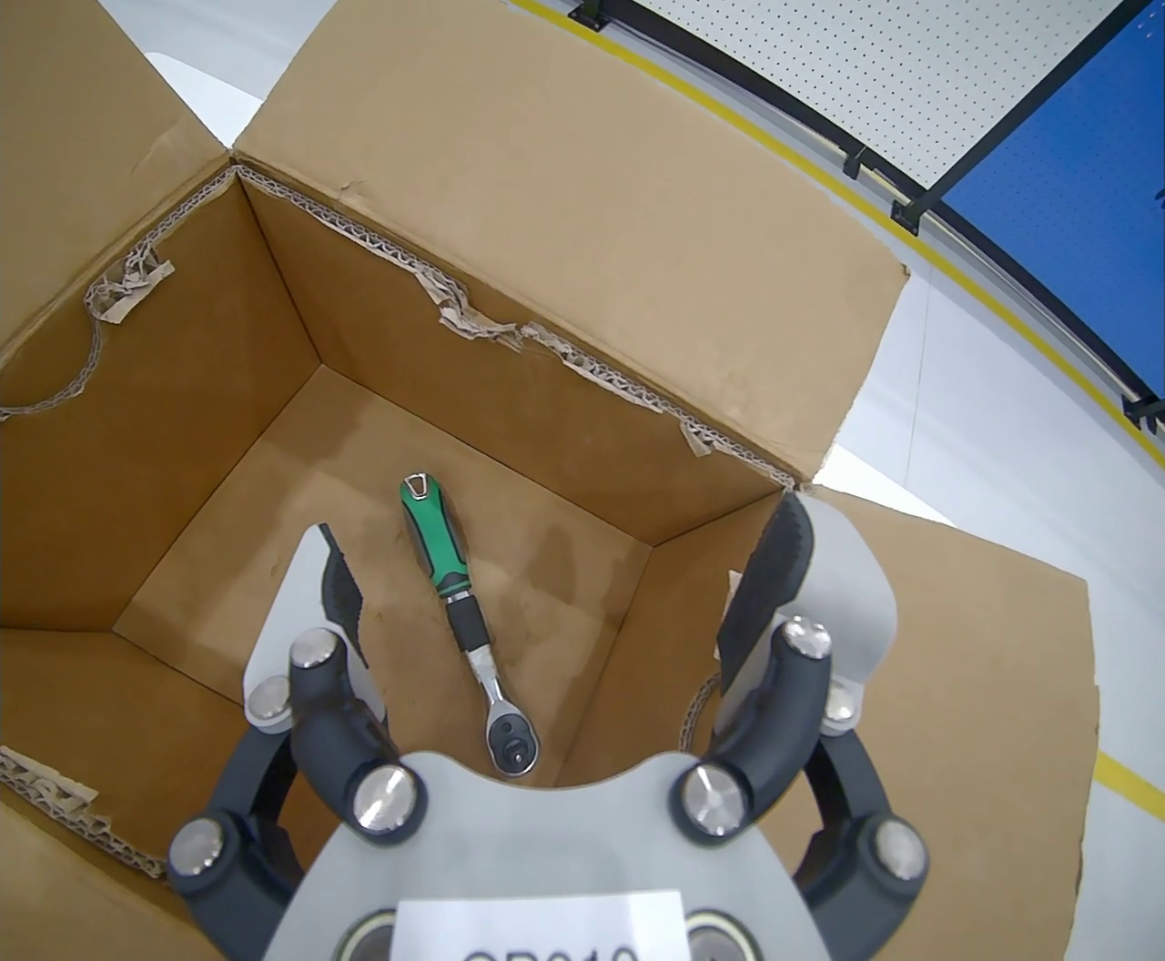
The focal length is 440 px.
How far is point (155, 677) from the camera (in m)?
0.230
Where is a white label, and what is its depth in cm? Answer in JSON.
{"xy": [536, 929], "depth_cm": 4.7}
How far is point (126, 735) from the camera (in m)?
0.172
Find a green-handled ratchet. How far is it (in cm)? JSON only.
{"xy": [460, 618], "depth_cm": 27.6}
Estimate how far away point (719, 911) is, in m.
0.050
